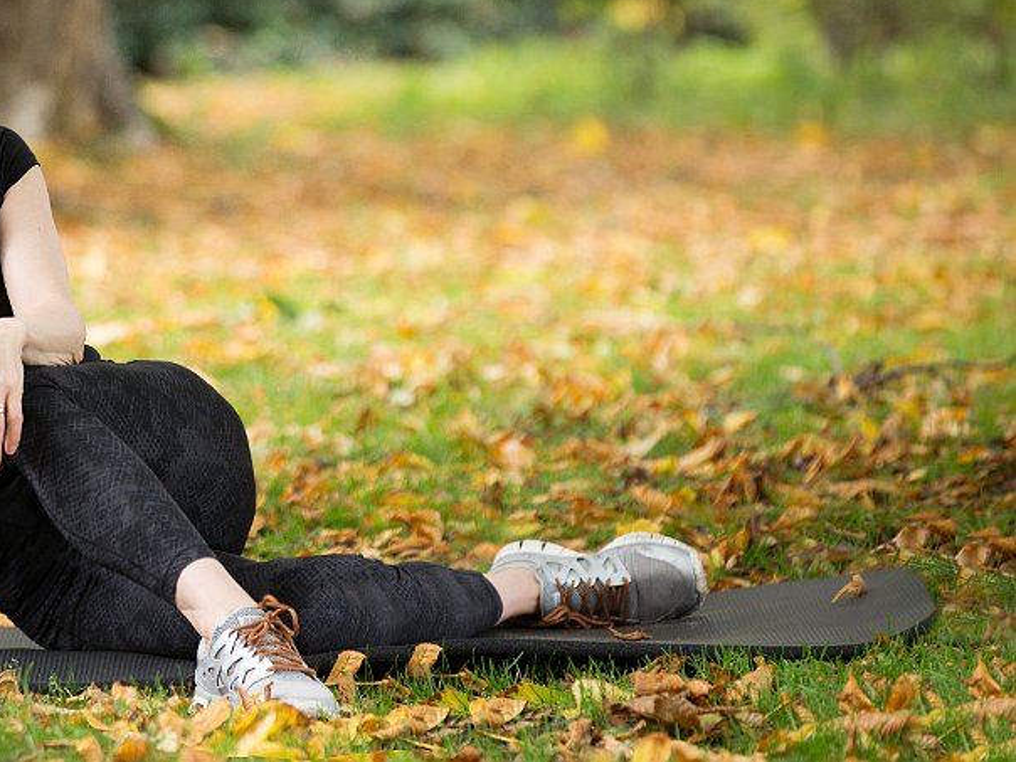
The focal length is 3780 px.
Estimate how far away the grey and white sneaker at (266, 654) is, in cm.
611.3
